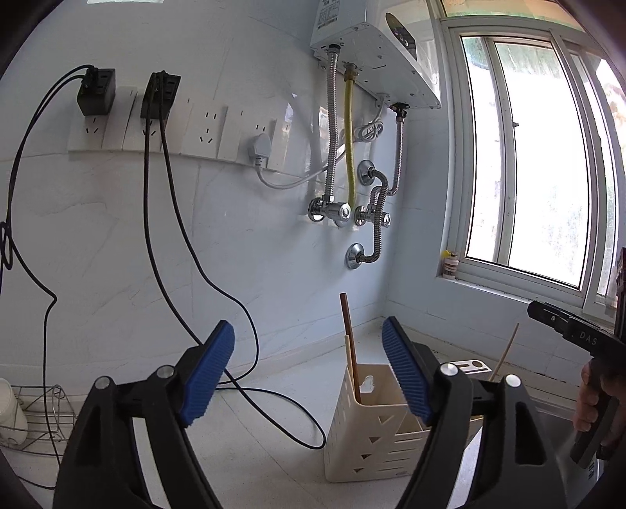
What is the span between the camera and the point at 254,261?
1.312 feet

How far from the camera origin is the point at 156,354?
12.04 inches

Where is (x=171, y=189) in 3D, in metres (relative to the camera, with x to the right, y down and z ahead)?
(-0.180, -0.095, 0.265)

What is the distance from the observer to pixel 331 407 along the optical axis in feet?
1.26

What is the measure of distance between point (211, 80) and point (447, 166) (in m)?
0.63

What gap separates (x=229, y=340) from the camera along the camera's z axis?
10.6 cm

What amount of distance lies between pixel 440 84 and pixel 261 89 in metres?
0.62

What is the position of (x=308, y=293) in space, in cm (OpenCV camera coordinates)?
(-0.3, 6.5, 50.6)

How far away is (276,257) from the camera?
429 mm

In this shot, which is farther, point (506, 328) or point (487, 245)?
point (487, 245)

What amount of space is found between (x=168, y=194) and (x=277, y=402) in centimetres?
38.8

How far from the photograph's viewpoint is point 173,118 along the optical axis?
241mm

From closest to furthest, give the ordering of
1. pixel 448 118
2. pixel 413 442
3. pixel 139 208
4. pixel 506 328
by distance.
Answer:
pixel 413 442
pixel 139 208
pixel 506 328
pixel 448 118

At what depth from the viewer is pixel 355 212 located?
547mm

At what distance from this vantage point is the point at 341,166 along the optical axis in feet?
1.55

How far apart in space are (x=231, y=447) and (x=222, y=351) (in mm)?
296

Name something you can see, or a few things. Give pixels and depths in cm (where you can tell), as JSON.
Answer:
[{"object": "dark brown wooden chopstick", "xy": [346, 315]}, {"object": "cream perforated plastic holder", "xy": [371, 442], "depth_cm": 20.2}]

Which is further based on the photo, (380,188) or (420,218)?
(420,218)
